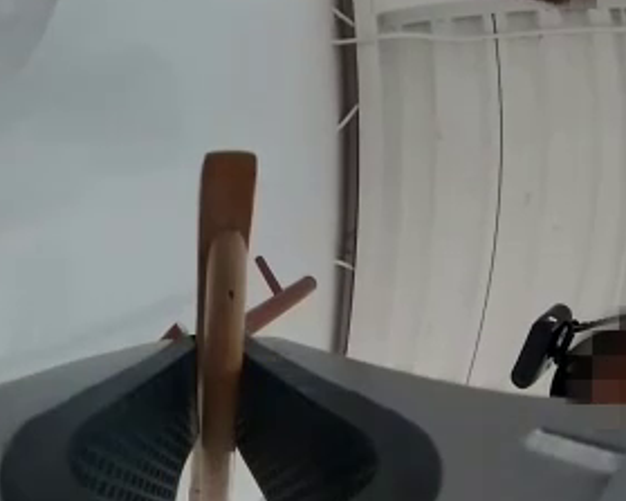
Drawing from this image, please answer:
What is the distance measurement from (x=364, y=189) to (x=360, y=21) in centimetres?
79.0

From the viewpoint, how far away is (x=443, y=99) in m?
1.500

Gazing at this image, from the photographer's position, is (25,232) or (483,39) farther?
(483,39)

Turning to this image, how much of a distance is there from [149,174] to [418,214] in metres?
1.353

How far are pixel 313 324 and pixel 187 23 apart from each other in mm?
1291

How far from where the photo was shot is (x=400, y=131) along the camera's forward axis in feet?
5.237

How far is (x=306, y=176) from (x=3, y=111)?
3.383 feet

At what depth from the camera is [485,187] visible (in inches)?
60.34

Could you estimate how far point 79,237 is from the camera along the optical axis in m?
0.469

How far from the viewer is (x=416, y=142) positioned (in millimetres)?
1589

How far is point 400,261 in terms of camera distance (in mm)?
1744

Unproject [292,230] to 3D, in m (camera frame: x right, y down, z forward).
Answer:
(-0.069, -0.070, 1.213)

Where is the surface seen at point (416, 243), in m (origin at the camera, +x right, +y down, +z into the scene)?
(0.499, -0.025, 1.696)

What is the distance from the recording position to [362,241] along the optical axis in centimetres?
166.4

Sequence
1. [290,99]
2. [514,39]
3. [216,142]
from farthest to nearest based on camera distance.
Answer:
[514,39] > [290,99] > [216,142]

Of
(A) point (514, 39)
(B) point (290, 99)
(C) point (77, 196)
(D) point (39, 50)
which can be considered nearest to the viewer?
(D) point (39, 50)

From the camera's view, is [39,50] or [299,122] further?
[299,122]

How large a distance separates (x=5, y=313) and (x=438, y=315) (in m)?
1.731

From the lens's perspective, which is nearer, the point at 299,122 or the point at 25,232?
the point at 25,232

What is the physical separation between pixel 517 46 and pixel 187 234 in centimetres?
161.7

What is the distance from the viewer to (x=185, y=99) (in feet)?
2.094

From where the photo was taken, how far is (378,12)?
52.78 inches

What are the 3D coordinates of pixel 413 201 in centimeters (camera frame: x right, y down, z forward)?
(48.8, -22.4, 165.7)
